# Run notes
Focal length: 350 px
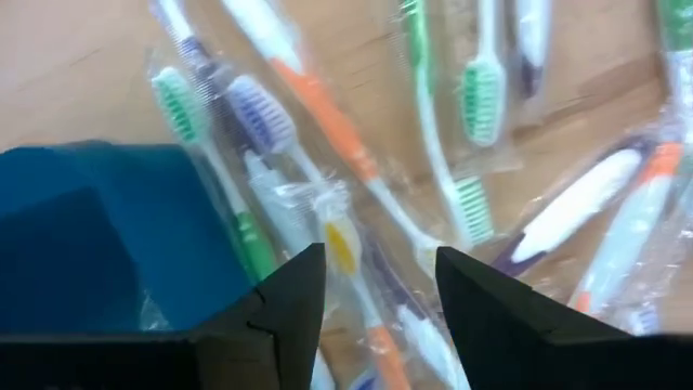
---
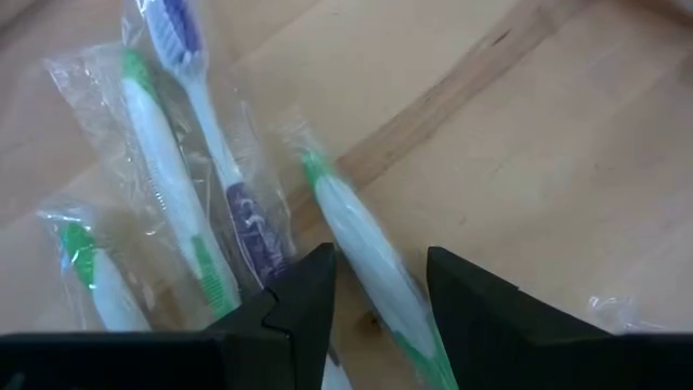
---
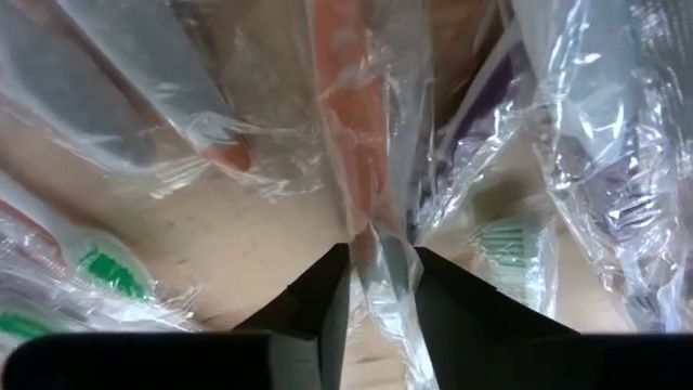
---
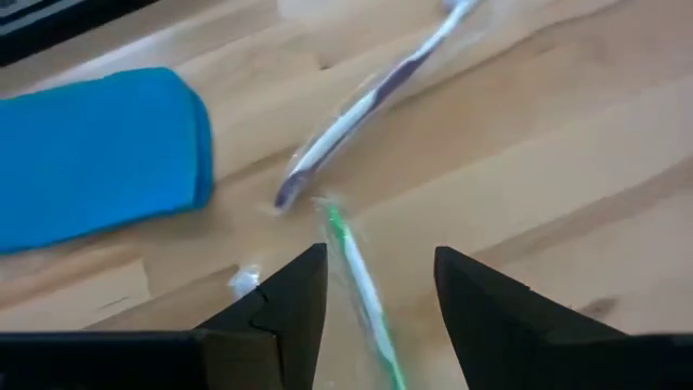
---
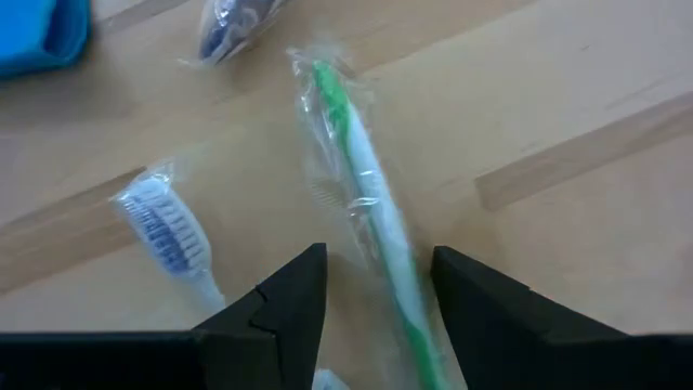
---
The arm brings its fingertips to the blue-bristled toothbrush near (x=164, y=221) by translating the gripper 5.9 centimetres left, 1.8 centimetres up and 1.3 centimetres back.
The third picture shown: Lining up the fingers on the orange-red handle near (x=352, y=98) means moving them 0.9 centimetres left and 5.0 centimetres up.
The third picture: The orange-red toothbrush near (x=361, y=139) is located 4.6 centimetres from the end effector's fingertips.
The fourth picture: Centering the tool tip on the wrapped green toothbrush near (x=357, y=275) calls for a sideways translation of 0.6 centimetres left.
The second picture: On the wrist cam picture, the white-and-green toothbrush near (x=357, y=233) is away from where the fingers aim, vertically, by 1.1 centimetres up.
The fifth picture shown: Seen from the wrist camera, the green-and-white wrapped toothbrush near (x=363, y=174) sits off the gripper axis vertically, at 2.6 centimetres up.
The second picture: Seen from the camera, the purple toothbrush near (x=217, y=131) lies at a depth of 10.0 centimetres.
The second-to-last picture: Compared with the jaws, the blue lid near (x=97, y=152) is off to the left.
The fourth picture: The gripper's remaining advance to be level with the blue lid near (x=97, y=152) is 10.6 centimetres.
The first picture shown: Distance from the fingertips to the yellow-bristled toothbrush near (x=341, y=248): 4.9 centimetres.
